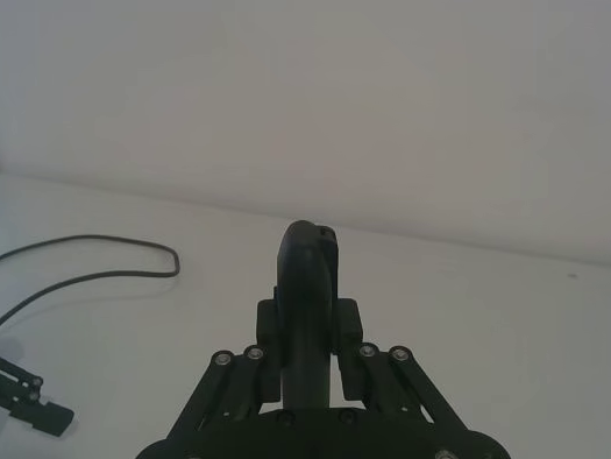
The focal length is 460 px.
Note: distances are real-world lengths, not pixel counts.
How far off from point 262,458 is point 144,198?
23.83 inches

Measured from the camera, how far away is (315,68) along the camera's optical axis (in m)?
0.537

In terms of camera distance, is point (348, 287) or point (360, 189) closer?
point (348, 287)

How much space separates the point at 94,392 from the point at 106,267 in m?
0.173

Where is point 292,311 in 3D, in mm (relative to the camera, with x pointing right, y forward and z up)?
(-4, 156, -28)

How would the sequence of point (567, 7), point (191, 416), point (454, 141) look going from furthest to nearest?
point (454, 141)
point (567, 7)
point (191, 416)

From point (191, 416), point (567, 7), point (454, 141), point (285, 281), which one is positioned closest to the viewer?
point (191, 416)

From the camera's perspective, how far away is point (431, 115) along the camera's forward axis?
0.530 m

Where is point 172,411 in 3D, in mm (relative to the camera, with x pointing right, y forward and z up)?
(-97, 332, -133)

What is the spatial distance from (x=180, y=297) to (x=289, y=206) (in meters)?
0.234

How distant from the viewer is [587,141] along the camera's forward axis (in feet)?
1.643

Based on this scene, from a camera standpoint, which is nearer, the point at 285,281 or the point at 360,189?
the point at 285,281

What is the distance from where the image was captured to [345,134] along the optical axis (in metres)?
0.567

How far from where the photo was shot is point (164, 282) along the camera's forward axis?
468 mm

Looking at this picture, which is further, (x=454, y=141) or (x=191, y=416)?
(x=454, y=141)

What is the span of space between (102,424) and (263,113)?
398 mm

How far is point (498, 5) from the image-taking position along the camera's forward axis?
461mm

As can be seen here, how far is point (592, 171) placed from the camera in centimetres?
51.4

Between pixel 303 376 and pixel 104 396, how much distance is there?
24.6 centimetres

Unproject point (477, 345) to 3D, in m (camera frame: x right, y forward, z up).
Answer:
(0.153, 0.414, -0.103)

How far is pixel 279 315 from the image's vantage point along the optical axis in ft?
0.524

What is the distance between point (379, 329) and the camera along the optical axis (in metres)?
0.421

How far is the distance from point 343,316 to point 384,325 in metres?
0.276
